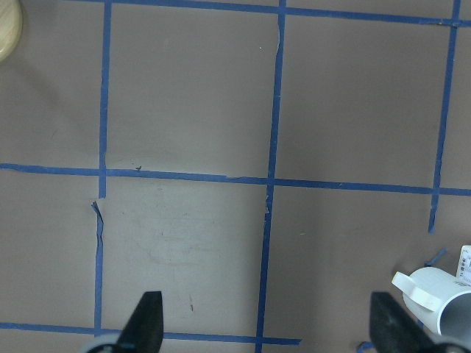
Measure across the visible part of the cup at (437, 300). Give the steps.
True span ~ 7.6 cm
Opposite edges: (425, 325), (450, 275)
Span in pixels = sqrt((450 - 425)**2 + (325 - 275)**2) = 56 px
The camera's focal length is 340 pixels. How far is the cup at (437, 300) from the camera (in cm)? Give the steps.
Depth = focal length * true span / span in pixels = 340 * 7.6 / 56 = 46.1 cm
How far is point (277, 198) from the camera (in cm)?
49.3
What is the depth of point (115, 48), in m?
0.472
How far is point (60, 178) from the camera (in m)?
0.486
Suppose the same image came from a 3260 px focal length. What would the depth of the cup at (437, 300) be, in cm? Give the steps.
Depth = focal length * true span / span in pixels = 3260 * 7.6 / 56 = 442.4 cm
